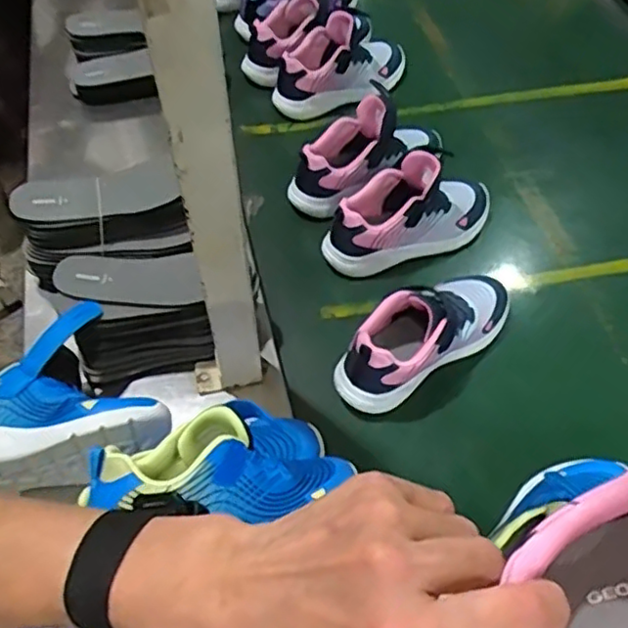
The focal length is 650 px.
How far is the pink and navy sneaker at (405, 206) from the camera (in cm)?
78.3
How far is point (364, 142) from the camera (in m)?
0.801
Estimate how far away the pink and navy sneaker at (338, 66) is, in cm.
96.1
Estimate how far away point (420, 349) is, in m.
0.649
